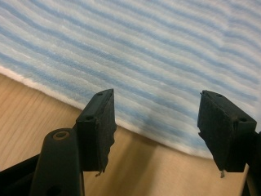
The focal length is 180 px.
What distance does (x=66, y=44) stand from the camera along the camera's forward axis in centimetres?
16.4

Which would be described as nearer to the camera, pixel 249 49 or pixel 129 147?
pixel 129 147

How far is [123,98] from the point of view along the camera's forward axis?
15.4 centimetres

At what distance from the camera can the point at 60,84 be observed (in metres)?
0.154

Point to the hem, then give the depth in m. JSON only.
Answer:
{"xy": [160, 139], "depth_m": 0.147}

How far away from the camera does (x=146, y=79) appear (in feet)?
0.526

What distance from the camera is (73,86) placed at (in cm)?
15.5

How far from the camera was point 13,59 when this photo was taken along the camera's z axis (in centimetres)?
15.5

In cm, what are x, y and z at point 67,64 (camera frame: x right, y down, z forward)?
(-5.5, -2.9, 15.9)

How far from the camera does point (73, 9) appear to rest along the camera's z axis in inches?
6.85

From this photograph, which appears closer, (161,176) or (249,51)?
(161,176)

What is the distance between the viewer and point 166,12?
18.1 centimetres

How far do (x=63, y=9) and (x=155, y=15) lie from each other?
0.296 feet

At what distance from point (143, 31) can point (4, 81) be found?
12.9cm

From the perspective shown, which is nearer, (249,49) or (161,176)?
(161,176)

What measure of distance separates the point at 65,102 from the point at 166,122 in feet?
0.286

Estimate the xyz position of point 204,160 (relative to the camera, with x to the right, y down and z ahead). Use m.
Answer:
(0.063, 0.053, 0.146)

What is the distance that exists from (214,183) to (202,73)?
0.318 ft
